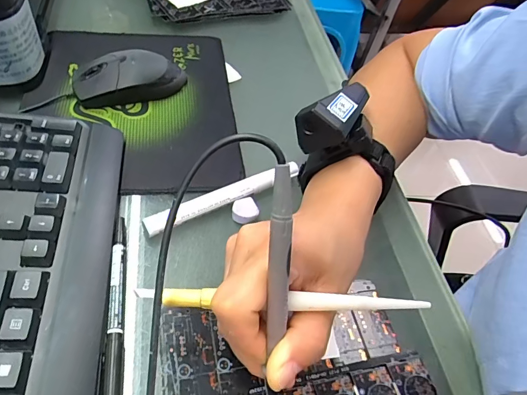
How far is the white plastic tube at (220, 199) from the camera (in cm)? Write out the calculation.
Endpoints: (144, 228), (297, 165)
True span ≈ 13.6 cm
Span in the image = √((297 - 144)² + (228 - 165)²) = 165 px
Focal length ≈ 370 px
Distance from the camera = focal length · true span / span in the image = 370 · 13.6 / 165 = 30.5 cm
